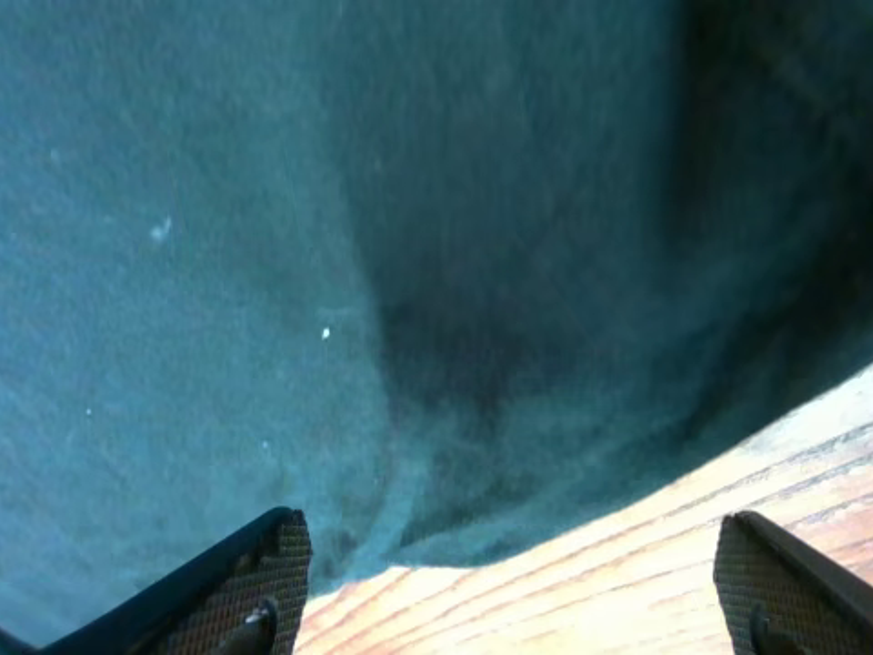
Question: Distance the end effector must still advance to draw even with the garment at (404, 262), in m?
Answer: 0.021 m

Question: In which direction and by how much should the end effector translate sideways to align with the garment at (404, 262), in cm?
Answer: 1.8 cm to the left

